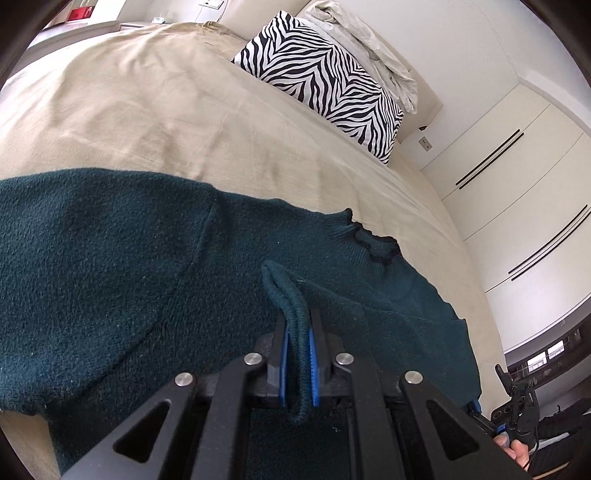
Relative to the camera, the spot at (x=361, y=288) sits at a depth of 8.1 inches.
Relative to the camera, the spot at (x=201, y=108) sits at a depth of 8.5 inches.
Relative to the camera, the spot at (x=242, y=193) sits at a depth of 7.5 inches.
